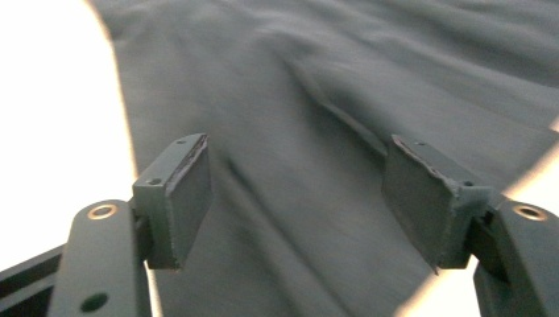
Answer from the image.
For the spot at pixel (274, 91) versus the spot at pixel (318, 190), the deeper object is the spot at pixel (274, 91).
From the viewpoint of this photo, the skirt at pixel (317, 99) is 23.1 centimeters away.
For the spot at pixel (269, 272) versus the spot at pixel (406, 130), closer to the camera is the spot at pixel (269, 272).
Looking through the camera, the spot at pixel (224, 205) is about 18.3 centimeters away.
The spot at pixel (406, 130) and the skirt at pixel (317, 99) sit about 7.2 centimeters from each other.
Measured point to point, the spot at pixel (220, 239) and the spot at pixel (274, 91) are 12.4 centimeters apart.
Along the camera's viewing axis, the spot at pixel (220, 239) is 17.5 centimeters out.
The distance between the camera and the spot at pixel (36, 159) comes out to 19.1 centimeters.
